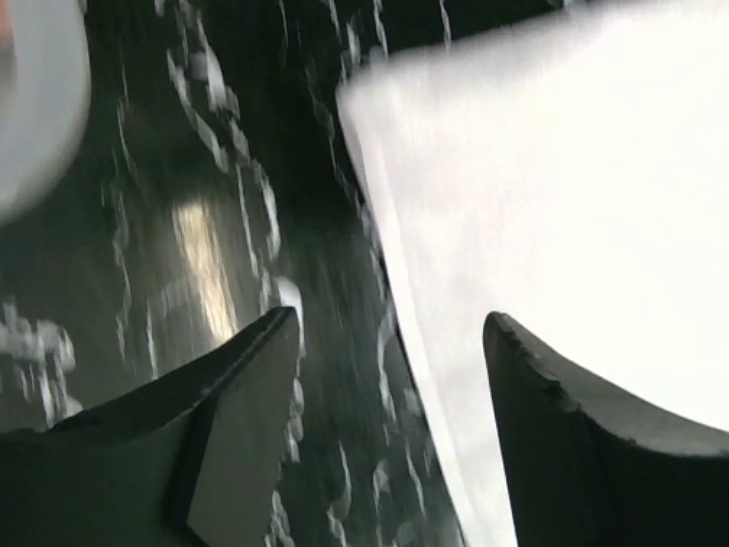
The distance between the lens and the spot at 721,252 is 264 mm.
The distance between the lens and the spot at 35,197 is 227 mm.
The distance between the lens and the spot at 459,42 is 226 mm.
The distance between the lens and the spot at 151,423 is 76 mm.
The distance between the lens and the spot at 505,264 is 254 mm.
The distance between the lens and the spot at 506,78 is 232 mm.
